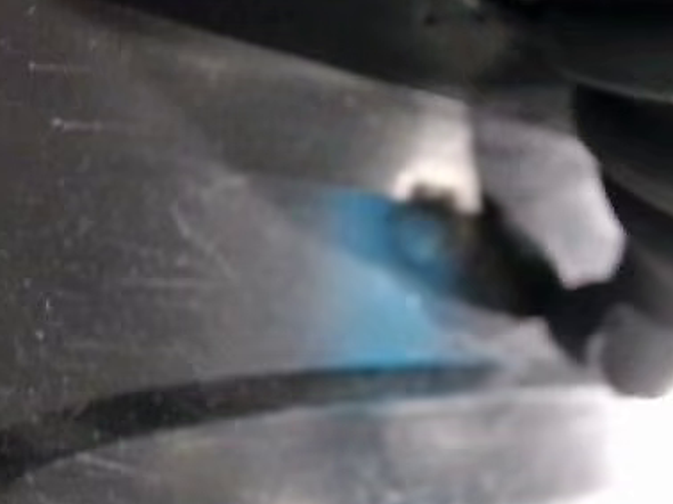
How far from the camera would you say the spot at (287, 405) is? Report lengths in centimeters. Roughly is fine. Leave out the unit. 10
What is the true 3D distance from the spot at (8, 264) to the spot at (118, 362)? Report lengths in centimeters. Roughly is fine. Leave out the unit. 2
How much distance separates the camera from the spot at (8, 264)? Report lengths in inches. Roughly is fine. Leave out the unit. 4
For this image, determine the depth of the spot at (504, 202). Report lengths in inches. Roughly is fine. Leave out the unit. 5
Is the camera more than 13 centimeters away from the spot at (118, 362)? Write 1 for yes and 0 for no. 0
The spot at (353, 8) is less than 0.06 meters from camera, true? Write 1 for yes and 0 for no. 0
